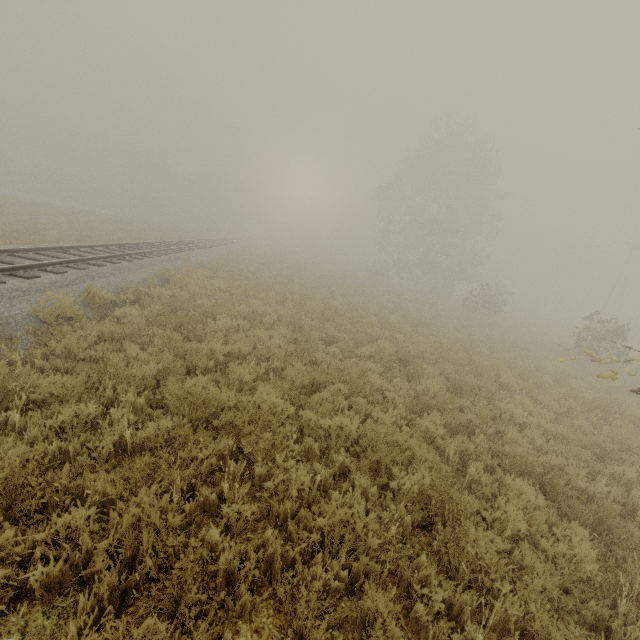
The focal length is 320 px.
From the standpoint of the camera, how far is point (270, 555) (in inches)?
122

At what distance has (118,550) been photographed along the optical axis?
2.68 m

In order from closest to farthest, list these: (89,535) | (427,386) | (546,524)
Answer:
(89,535) < (546,524) < (427,386)

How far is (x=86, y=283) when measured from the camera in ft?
30.7

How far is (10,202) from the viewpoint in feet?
88.8

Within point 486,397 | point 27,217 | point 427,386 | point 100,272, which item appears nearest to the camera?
point 427,386

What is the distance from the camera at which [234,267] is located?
21125mm

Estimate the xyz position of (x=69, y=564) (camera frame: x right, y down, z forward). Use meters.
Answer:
(-2.06, 2.01, 2.63)

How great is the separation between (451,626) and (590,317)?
69.0 feet

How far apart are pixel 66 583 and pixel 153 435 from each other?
1709 millimetres

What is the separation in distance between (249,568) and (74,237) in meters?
21.0

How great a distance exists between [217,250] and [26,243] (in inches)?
620

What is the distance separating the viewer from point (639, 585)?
3.39m

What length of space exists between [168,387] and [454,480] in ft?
16.2

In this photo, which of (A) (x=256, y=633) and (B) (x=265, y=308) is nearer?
(A) (x=256, y=633)

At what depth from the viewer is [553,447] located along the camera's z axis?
618 cm

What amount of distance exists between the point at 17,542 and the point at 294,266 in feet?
98.5

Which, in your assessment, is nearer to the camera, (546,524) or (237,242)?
(546,524)

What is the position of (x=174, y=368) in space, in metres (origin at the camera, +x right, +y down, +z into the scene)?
(-2.76, 0.92, 6.07)

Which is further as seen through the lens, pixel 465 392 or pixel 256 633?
pixel 465 392

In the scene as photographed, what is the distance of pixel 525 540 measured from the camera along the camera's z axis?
3.97 meters
